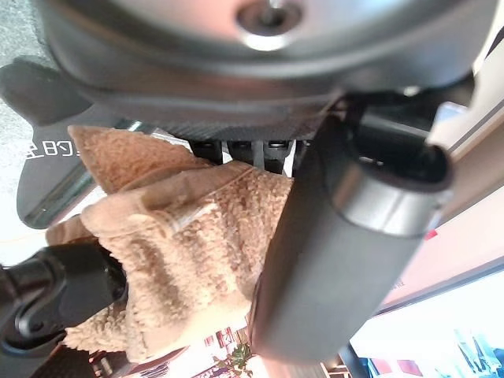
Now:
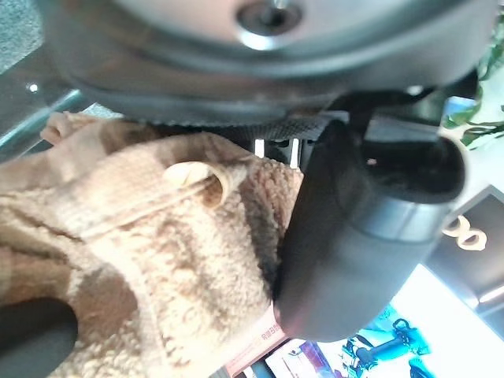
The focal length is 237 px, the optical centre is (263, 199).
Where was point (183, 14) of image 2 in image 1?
on the gripper
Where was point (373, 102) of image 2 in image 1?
on the gripper
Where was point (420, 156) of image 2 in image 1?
on the gripper
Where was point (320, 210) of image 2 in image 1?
on the gripper
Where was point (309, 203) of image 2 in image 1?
on the gripper
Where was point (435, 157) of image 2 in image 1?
on the gripper
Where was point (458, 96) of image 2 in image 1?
on the gripper
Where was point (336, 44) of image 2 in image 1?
on the gripper
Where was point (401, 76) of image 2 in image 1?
on the gripper
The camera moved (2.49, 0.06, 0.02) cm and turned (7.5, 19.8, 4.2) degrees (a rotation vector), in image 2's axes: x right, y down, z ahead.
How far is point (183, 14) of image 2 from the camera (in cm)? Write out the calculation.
In image 1: it moves with the camera, so can't triangulate
Depth: about 4.3 cm
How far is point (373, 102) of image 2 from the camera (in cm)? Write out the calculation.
In image 1: it moves with the camera, so can't triangulate
Depth: about 5.3 cm
